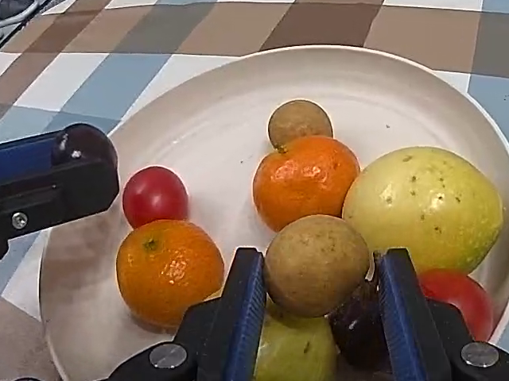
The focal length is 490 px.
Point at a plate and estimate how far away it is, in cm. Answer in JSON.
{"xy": [505, 154], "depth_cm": 19.4}
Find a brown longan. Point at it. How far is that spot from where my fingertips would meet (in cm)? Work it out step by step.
Where the fingertips would meet: at (325, 280), depth ≈ 12.9 cm
Brown longan: at (316, 265), depth ≈ 12.4 cm
Ahead = object depth - fingertip depth = 12.4 - 12.9 = -0.5 cm
Right of the fingertips ≈ -0.3 cm
Down from the fingertips ≈ -0.6 cm
Total distance = √(ahead² + right² + down²) = √((-0.5)² + (-0.3)² + (-0.6)²) = 0.8 cm
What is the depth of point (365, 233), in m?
0.166
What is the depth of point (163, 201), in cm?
21.2
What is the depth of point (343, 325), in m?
0.157
